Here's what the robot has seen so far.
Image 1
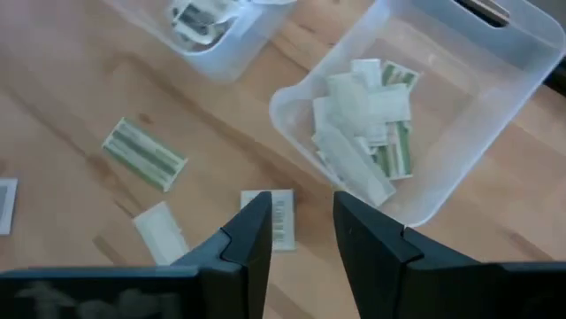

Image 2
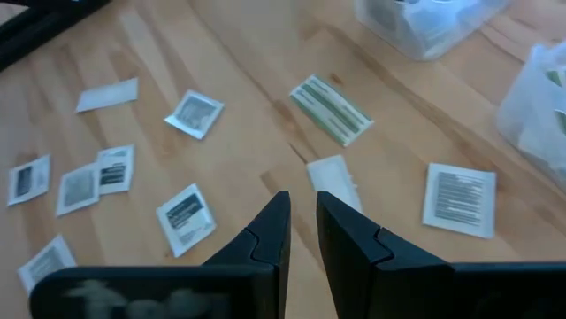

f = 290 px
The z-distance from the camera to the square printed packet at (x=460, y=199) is 239 mm.
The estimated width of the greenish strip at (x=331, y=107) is 38 mm.
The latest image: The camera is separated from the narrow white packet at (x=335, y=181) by 270 mm.
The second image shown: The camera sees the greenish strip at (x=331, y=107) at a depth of 298 mm.
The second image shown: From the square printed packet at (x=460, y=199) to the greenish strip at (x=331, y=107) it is 144 mm.
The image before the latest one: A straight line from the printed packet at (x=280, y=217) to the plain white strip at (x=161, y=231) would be 119 mm long.
